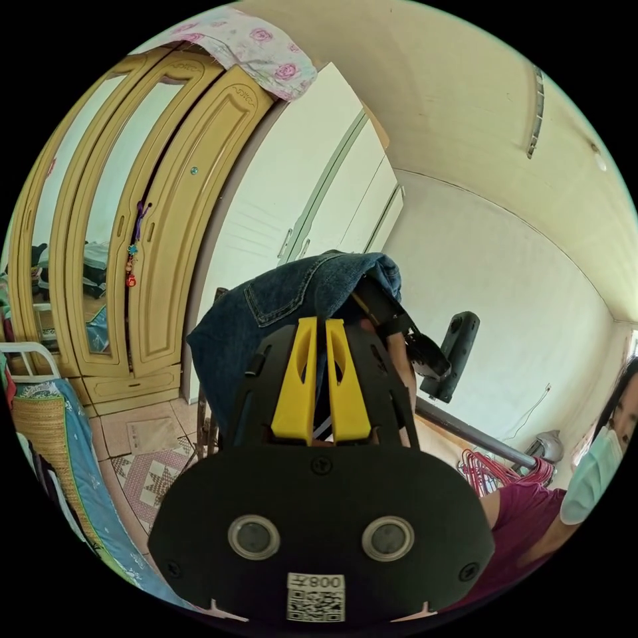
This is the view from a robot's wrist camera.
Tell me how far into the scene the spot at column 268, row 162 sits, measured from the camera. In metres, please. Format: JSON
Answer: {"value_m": 0.76}
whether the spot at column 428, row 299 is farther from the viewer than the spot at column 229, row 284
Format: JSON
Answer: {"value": true}
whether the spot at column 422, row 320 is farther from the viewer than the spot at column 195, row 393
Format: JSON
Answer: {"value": true}
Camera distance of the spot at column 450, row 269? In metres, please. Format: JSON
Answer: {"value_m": 2.18}
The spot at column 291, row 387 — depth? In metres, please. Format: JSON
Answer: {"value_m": 0.08}
